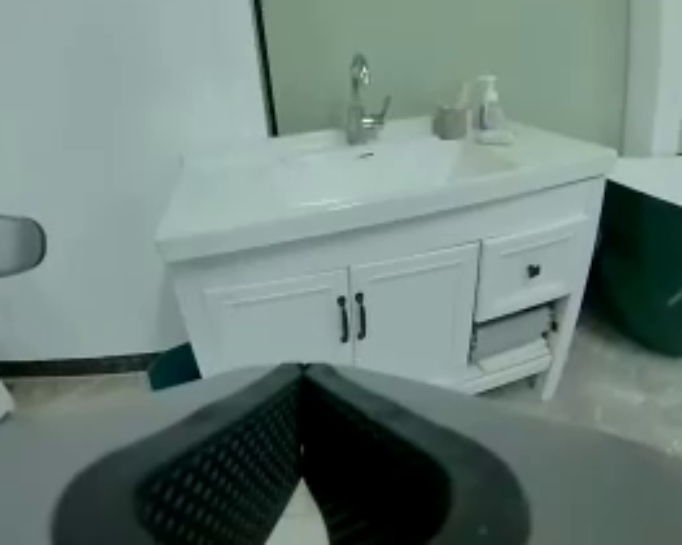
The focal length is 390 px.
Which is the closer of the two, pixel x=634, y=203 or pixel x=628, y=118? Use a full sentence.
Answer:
Comparing pixel x=634, y=203 with pixel x=628, y=118, the nearer to the camera is pixel x=634, y=203.
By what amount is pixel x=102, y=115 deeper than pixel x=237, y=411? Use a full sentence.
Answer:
Along the optical axis, pixel x=102, y=115 is offset behind pixel x=237, y=411 by 86.4 cm.
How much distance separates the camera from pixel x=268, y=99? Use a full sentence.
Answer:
The distance between the camera and pixel x=268, y=99 comes out to 113.0 cm.
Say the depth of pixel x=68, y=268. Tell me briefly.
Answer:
The distance between the lens and pixel x=68, y=268 is 116.7 cm.
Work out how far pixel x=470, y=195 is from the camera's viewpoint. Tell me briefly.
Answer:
Pixel x=470, y=195 has a depth from the camera of 75.5 cm.
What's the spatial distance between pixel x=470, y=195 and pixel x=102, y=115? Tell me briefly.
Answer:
Straight-line distance, pixel x=470, y=195 to pixel x=102, y=115: 101.3 cm.
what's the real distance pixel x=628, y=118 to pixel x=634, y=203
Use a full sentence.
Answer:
A string stretched from pixel x=628, y=118 to pixel x=634, y=203 would measure 81.0 cm.
